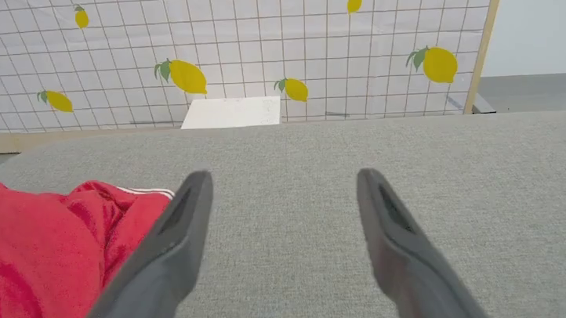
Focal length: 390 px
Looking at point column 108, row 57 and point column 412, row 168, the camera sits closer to point column 412, row 168.
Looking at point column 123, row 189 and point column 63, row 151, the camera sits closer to point column 123, row 189.
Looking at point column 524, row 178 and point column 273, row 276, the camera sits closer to point column 273, row 276.
